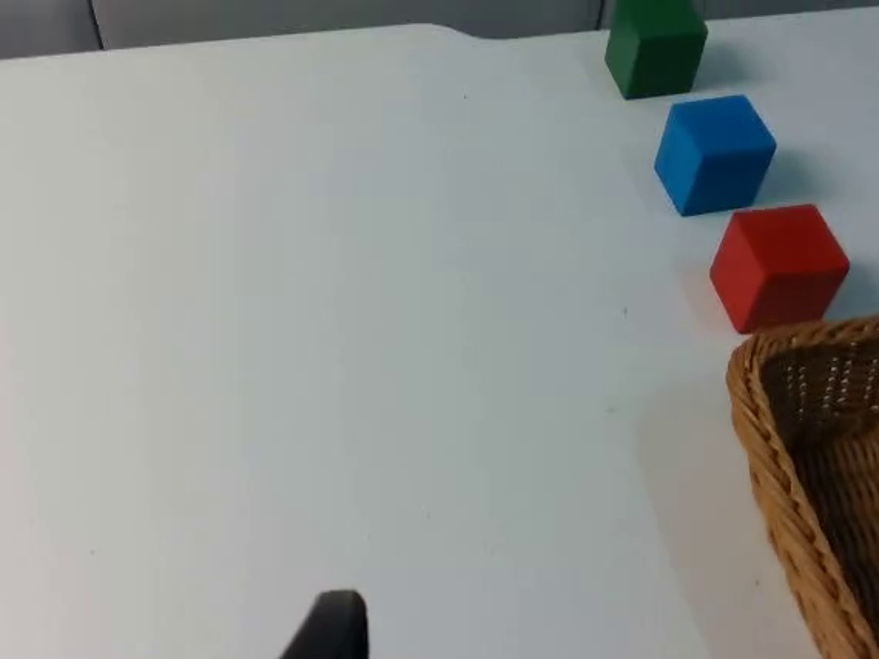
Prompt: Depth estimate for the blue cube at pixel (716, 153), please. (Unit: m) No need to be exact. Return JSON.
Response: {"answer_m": 0.56}

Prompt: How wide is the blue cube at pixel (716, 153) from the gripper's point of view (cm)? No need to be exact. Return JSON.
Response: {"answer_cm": 7}

